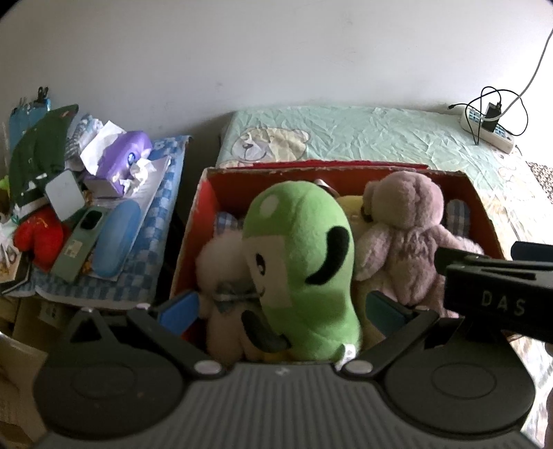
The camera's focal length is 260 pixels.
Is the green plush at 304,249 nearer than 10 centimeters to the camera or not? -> no
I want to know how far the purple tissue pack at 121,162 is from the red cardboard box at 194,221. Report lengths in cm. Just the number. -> 34.4
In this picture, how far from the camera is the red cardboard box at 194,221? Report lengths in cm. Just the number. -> 22.1
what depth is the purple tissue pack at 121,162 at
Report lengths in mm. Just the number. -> 428
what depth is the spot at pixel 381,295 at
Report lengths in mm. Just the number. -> 121
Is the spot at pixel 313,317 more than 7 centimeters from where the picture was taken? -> yes
